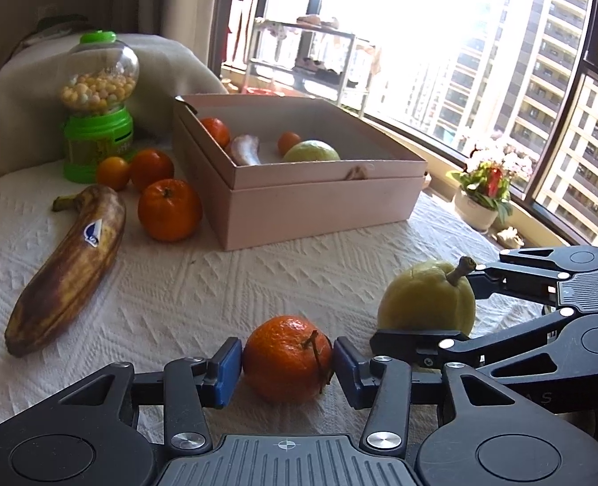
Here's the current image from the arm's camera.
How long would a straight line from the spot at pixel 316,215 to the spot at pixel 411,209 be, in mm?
I'd say 118 millimetres.

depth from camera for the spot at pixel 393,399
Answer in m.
About 0.076 metres.

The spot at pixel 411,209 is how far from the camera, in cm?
I'd estimate 32.4 centimetres.

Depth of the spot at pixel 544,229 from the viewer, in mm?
Somewhere near 1516 millimetres.

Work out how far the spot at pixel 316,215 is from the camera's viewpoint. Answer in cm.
I'd estimate 26.2 centimetres.

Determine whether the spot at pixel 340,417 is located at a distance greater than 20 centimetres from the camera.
No

